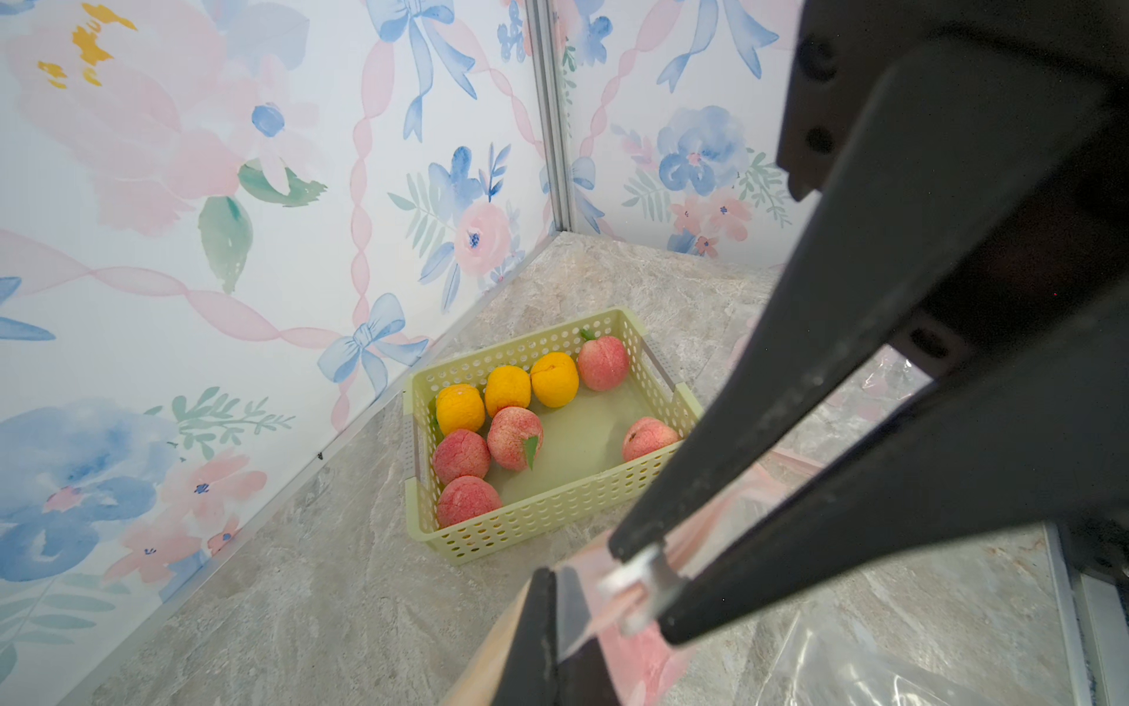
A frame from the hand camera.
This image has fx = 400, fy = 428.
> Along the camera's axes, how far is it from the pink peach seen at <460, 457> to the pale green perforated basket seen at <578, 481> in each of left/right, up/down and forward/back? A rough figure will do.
Right 12 cm, down 1 cm and back 7 cm
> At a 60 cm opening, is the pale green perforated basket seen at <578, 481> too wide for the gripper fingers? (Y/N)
N
